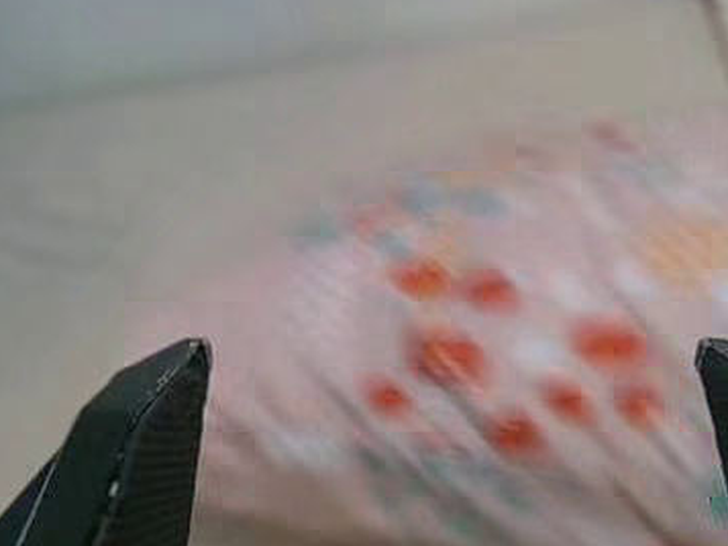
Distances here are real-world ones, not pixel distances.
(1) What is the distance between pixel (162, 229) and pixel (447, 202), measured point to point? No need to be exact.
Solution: around 43 cm
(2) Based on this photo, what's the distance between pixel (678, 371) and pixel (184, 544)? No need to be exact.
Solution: around 37 cm
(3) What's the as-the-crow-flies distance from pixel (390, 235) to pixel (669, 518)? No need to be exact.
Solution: around 23 cm
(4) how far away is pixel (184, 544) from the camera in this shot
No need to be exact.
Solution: around 10 cm
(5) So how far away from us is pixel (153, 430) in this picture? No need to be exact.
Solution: around 9 cm
